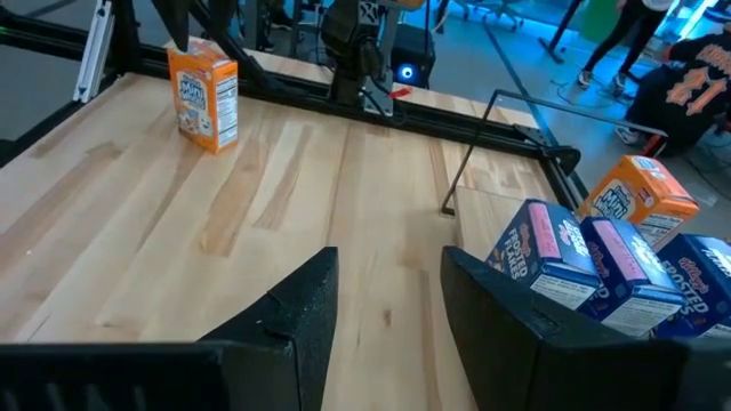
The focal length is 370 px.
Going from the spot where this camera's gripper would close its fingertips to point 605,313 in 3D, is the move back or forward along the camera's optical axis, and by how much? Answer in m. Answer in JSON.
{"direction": "forward", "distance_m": 0.143}

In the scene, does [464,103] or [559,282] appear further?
[464,103]

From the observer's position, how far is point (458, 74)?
3.011 m

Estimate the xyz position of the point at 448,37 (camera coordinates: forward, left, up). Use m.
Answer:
(3.722, -0.846, 1.672)

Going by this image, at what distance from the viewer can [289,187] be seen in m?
0.485

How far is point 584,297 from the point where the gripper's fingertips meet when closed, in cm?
19.3

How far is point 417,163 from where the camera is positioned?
23.01 inches

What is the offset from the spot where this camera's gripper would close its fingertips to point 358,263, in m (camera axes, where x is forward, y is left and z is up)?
(0.309, 0.017, -0.048)

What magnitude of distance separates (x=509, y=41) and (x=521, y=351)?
460.0 cm

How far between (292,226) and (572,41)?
4728 mm

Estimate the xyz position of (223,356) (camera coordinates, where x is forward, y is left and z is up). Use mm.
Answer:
(36, 14, -15)

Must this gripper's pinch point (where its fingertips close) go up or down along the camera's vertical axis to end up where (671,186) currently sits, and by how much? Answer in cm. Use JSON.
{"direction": "up", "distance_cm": 3.4}

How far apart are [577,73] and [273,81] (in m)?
3.897

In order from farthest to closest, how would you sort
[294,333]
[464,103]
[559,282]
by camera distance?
1. [464,103]
2. [559,282]
3. [294,333]

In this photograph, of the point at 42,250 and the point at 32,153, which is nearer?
the point at 42,250

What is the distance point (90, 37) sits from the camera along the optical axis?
1.789 ft

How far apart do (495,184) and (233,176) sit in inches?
15.36

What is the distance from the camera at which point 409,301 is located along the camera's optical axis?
0.393 metres

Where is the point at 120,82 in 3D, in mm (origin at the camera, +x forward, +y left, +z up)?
(592, 391, 194)

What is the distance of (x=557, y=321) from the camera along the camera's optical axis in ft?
0.211

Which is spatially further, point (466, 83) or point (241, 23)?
point (466, 83)

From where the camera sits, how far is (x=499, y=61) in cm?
348.6

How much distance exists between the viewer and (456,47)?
3.524 meters

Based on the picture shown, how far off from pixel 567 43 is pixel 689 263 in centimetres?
469.5

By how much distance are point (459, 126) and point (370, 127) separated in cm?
16.5

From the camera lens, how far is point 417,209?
0.505 metres

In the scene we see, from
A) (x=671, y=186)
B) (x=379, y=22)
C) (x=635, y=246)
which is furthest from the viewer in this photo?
(x=379, y=22)
